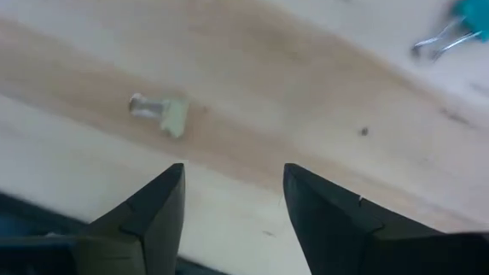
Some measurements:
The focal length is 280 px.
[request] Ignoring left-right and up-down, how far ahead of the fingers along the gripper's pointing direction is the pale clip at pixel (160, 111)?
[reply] 0.8 in.
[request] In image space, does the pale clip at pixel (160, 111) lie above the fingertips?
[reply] Yes.
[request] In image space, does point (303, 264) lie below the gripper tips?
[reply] Yes.
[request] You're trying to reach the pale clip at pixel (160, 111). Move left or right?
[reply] Left.
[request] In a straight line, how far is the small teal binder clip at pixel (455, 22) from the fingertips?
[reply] 3.5 in.
